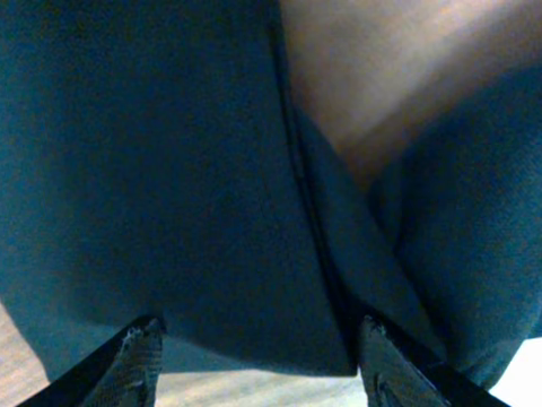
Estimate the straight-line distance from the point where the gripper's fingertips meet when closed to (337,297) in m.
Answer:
0.024

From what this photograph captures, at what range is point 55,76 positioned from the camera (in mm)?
101

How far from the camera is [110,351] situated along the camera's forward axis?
0.230 ft

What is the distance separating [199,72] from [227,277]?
5.8 centimetres

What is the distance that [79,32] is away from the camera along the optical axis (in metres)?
0.095

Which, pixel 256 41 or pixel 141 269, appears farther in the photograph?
pixel 141 269

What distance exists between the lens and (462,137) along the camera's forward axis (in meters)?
0.087

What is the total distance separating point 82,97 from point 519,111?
0.110 m

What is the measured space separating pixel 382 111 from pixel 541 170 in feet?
0.123

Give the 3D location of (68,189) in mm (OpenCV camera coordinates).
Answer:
(-63, -4, 112)

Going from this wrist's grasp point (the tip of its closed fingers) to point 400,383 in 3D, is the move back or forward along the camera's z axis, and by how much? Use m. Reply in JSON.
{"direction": "back", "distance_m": 0.024}

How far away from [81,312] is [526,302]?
13.4 cm

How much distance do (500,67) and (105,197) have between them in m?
0.109

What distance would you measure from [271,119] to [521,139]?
0.188 feet

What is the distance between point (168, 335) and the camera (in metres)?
0.119

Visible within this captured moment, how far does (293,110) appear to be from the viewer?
92mm

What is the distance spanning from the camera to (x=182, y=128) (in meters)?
0.099

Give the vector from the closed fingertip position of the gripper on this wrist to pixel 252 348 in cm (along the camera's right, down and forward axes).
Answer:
(-0.2, 1.1, 1.8)

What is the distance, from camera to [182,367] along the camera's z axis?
0.123m

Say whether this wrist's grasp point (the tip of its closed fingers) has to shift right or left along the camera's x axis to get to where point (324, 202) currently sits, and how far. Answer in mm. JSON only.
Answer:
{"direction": "right", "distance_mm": 18}

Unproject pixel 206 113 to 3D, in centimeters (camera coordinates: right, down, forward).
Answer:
(-1.7, -2.4, 9.7)

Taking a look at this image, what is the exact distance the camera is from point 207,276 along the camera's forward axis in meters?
0.110

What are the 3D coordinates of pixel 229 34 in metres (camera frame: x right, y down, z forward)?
(-0.010, -0.042, 0.090)

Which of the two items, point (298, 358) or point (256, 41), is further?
point (298, 358)

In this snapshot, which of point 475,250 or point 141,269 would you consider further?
point 141,269
